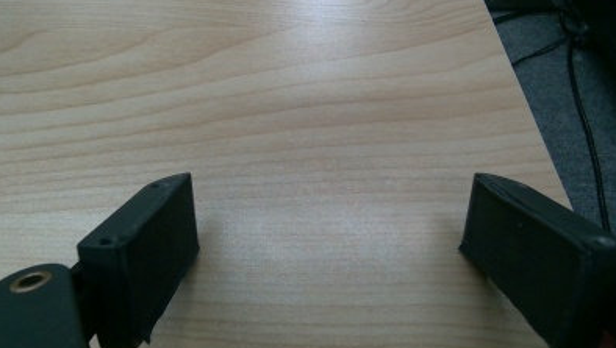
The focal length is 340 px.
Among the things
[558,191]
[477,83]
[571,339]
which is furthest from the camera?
[477,83]

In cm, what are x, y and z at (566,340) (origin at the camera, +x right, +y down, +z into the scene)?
(4.7, 3.1, 6.3)

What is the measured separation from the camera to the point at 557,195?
10.5 cm

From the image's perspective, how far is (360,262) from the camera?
100 mm

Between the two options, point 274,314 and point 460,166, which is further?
point 460,166

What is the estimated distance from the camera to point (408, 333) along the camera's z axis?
0.299 ft

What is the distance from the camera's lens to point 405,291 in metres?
0.096

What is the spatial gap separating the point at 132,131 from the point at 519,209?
4.72 inches

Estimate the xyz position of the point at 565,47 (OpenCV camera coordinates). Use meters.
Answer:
(0.868, -0.428, 1.149)

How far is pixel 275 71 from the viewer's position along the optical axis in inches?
5.28

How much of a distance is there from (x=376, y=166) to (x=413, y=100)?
3.3cm

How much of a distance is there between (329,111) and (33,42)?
0.425ft

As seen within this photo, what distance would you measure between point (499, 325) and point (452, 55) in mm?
101

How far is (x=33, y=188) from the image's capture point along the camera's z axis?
0.360ft

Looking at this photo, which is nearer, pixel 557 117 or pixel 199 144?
pixel 199 144

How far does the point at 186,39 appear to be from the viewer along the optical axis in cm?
14.2

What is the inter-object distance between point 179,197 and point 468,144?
9.6cm

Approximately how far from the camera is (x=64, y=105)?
0.413ft

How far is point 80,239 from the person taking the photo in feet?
0.334

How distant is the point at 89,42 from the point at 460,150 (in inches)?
6.09

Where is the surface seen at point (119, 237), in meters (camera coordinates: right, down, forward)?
(-0.034, 0.011, 0.060)

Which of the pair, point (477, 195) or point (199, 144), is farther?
point (199, 144)

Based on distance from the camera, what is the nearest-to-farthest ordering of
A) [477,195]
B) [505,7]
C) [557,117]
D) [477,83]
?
[477,195] → [477,83] → [557,117] → [505,7]
